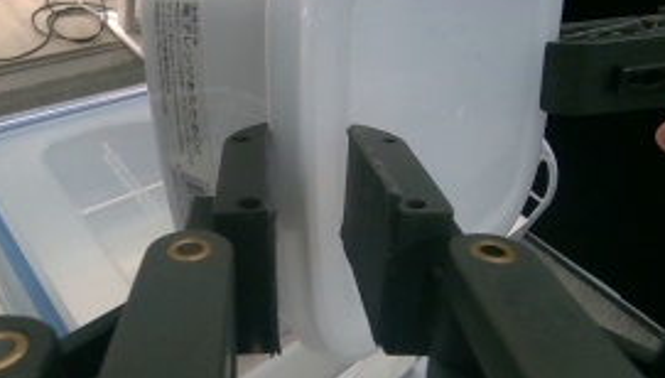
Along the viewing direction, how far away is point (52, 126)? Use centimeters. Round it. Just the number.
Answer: 20
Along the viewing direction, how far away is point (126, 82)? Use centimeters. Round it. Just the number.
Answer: 169
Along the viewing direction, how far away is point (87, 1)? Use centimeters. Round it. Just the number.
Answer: 189
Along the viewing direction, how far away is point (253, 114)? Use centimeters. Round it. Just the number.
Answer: 13
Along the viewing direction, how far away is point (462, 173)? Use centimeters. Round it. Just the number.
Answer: 20
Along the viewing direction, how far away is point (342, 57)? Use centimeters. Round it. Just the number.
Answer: 12
